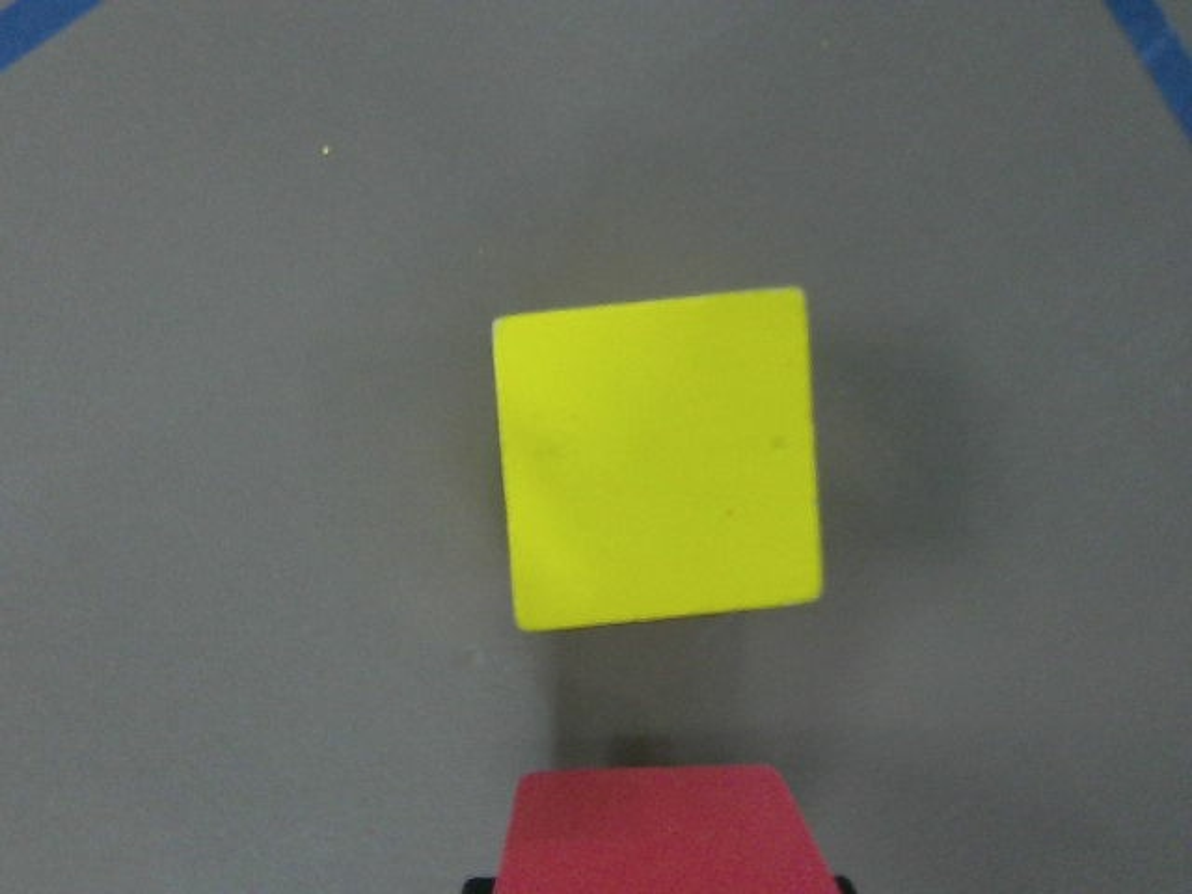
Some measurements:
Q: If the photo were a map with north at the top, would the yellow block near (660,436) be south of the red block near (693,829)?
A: no
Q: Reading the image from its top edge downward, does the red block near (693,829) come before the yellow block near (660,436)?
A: no
